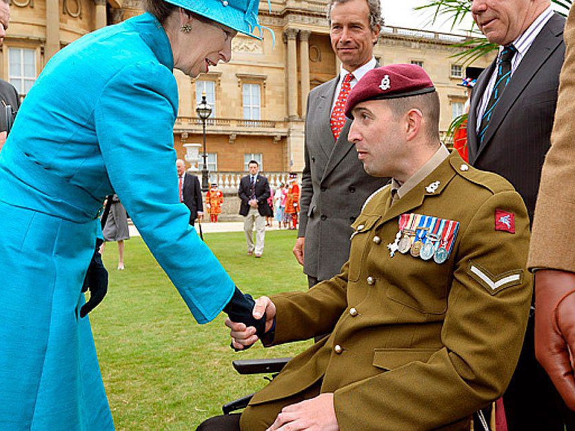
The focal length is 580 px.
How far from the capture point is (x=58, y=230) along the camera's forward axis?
1945 mm

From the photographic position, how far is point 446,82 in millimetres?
42850

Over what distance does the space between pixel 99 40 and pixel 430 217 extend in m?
1.29

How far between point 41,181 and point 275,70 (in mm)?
37317

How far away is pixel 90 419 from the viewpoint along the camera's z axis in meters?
2.14

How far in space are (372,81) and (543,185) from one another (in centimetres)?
107

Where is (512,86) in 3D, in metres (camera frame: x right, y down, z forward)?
(1.02, -0.58, 2.61)

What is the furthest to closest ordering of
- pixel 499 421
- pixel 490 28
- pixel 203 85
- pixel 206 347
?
1. pixel 203 85
2. pixel 206 347
3. pixel 490 28
4. pixel 499 421

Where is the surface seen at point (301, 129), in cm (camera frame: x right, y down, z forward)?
(93, -557, 3774)

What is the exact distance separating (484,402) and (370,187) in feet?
6.14

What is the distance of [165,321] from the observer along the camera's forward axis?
6.63 meters

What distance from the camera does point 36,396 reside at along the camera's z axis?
6.23 ft

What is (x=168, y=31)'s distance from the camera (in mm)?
2155

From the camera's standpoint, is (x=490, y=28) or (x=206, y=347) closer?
(x=490, y=28)

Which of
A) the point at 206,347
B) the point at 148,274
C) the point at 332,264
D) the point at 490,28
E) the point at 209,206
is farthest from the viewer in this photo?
the point at 209,206

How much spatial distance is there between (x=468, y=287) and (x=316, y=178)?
2058mm

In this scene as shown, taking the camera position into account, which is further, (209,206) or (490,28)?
(209,206)

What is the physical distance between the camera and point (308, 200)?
4.36 meters

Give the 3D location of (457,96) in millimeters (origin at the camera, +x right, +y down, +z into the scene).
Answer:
(12610, -8852, 42987)

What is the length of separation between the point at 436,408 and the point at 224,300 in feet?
2.52

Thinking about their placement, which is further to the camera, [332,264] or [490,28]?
[332,264]

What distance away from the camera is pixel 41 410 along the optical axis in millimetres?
1893

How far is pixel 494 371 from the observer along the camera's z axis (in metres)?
1.71
